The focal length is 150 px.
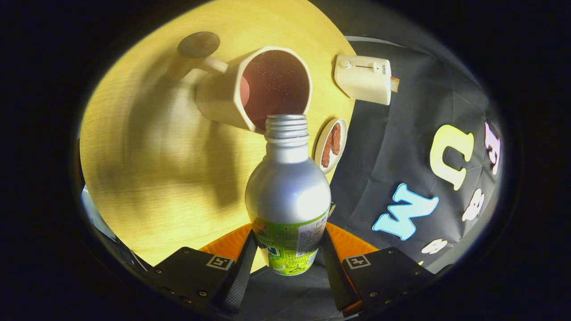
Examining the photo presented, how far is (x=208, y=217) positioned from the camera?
0.700 ft

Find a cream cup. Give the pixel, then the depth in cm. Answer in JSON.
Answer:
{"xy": [263, 87], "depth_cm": 16.1}

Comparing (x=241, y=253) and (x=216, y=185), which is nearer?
(x=241, y=253)

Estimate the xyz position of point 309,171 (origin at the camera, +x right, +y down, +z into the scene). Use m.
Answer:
(0.013, 0.004, 0.091)

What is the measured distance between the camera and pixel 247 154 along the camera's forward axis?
0.790ft

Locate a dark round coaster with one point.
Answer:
(199, 44)

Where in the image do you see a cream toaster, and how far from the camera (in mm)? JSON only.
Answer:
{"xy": [363, 78], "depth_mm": 289}

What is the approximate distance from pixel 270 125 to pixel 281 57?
8.5cm

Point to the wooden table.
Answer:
(147, 160)

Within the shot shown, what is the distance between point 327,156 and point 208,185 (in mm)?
362

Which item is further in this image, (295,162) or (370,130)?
(370,130)

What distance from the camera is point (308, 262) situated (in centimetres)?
12.3

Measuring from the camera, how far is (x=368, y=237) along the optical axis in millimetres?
658

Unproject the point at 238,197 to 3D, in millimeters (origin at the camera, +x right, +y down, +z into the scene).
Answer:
(-94, 66, 255)

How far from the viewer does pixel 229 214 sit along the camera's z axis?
0.814ft

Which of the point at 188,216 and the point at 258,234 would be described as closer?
the point at 258,234

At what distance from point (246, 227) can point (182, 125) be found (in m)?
0.158

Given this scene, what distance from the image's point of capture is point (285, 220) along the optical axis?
0.277 ft

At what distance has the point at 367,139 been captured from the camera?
64.5 centimetres

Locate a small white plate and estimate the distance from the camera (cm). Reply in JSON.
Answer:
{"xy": [331, 145], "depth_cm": 47.4}

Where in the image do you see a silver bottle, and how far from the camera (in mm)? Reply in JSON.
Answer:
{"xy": [288, 187], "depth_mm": 84}

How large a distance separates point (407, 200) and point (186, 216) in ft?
2.793

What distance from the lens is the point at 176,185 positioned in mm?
159
